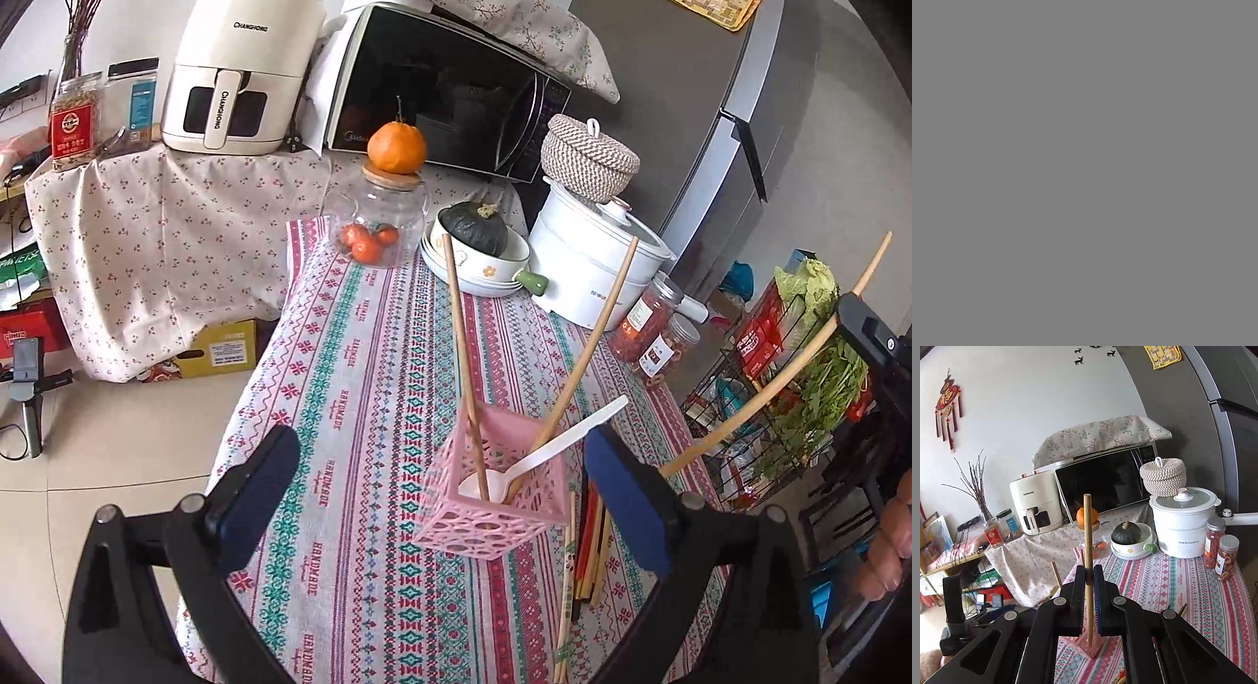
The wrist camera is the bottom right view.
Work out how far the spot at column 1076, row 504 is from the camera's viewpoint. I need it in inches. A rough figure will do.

27 in

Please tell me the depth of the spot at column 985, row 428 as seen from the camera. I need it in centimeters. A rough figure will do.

80 cm

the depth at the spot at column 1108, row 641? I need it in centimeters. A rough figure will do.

28 cm

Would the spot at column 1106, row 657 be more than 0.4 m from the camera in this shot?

no

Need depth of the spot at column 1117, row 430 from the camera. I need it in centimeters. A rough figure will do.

59 cm

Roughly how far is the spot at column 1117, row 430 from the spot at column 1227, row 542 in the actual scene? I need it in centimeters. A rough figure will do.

56 cm

